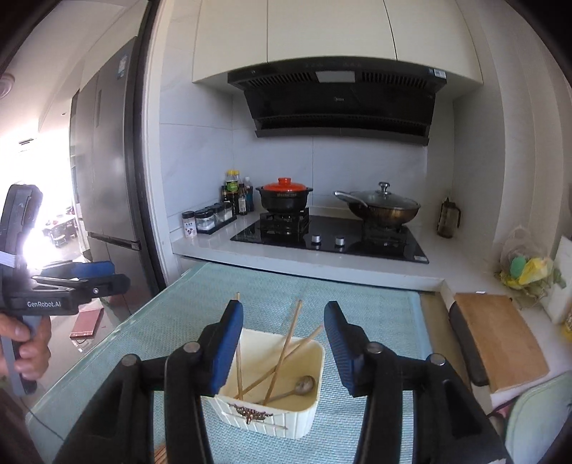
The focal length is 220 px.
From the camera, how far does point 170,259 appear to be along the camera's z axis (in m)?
0.853

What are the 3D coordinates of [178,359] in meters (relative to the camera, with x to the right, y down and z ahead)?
(-0.036, 0.039, 0.062)

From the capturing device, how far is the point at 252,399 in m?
0.313

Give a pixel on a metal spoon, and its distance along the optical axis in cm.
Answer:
[304, 385], 32.6 cm

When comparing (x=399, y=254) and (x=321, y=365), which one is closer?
(x=321, y=365)

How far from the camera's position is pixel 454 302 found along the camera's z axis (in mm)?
433

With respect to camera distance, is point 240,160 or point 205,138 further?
point 240,160

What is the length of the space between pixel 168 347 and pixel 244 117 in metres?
1.211

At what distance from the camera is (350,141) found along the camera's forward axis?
99.9cm

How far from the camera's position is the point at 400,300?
0.556 meters

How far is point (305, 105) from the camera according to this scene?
855mm

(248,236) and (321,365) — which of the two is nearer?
(321,365)

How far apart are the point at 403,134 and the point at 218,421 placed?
1200 mm

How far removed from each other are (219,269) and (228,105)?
3.138 ft

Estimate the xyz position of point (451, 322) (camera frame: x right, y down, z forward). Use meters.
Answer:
(0.439, 0.195, 0.420)

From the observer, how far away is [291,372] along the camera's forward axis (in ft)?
1.117

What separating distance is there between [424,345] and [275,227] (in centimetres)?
71.3

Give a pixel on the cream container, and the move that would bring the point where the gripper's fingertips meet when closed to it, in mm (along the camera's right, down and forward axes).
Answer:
[304,417], offset (25, 170, 76)

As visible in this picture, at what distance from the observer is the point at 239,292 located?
0.628 metres
